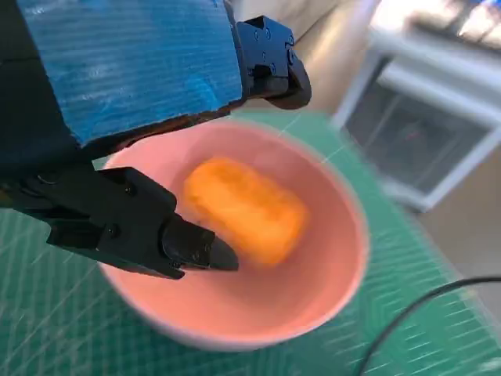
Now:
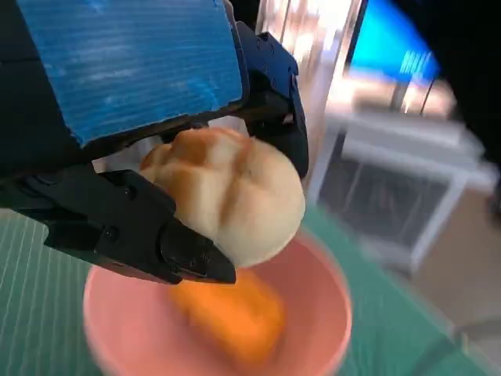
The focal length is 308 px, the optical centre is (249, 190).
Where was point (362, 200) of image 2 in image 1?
[390, 136]
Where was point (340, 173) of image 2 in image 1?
[371, 104]
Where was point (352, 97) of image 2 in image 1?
[404, 15]
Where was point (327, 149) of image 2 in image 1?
[363, 75]
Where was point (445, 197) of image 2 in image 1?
[480, 142]
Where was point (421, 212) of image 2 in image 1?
[450, 156]
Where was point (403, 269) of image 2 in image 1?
[416, 211]
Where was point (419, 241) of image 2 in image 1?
[440, 185]
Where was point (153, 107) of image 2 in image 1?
on the gripper
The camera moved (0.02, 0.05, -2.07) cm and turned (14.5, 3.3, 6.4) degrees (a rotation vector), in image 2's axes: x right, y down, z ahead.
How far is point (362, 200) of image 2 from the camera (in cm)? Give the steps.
Same point in image 1: (390, 136)
Lens distortion: small
With the camera's turn undone = (390, 136) rotated by (-14.5, -3.3, -6.4) degrees = (364, 201)
Parallax in x = 364 - 362 = 2 px, too small to triangulate
Estimated depth ≈ 114.6 cm
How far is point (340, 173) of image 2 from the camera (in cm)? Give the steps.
Same point in image 1: (371, 104)
Lens distortion: small
With the camera's turn undone = (371, 104) rotated by (-14.5, -3.3, -6.4) degrees = (341, 174)
Parallax in x = 341 - 340 = 1 px, too small to triangulate
Estimated depth ≈ 108.4 cm
